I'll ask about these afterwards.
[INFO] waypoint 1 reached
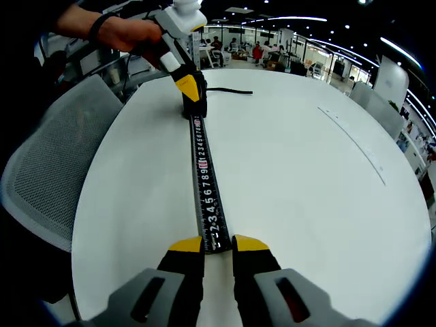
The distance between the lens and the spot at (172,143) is 216 mm.
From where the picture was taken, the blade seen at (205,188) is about 153 mm away.
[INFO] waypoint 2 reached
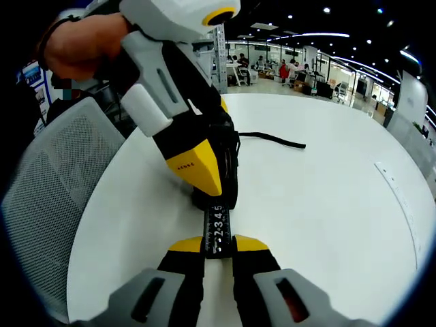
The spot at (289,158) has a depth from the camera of 210 mm.
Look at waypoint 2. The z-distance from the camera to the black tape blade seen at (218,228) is 120 mm.
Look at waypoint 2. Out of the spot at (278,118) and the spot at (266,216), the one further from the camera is the spot at (278,118).
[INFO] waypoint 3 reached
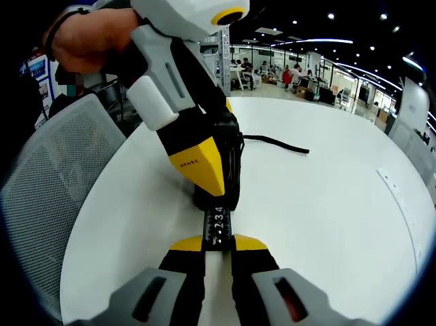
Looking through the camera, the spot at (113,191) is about 169 mm away.
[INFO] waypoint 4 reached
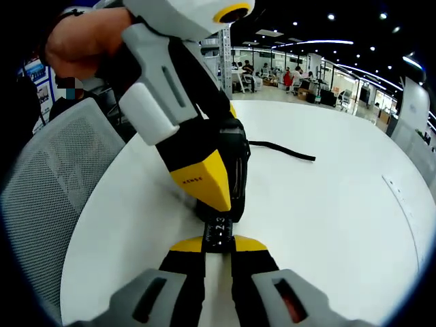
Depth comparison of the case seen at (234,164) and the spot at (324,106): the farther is the spot at (324,106).
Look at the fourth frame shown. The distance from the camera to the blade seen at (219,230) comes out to 111 mm.
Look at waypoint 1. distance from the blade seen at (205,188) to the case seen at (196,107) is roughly 165 mm
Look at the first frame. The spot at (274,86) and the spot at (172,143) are 414 mm apart.
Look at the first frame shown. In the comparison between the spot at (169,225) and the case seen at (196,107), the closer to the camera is the spot at (169,225).
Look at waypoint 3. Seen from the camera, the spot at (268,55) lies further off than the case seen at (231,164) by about 4100 mm.
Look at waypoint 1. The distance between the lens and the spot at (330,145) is 222 mm.
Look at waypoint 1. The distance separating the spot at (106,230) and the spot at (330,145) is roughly 388 mm.
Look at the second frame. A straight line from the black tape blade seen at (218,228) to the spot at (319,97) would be 4842 mm long.
